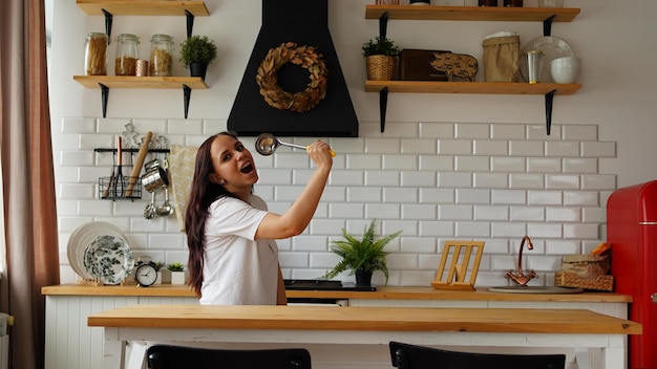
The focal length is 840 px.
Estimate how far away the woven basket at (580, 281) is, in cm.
453.9
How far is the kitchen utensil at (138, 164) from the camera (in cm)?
479.7
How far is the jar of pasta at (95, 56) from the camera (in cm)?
478.1
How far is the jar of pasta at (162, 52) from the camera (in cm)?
480.9
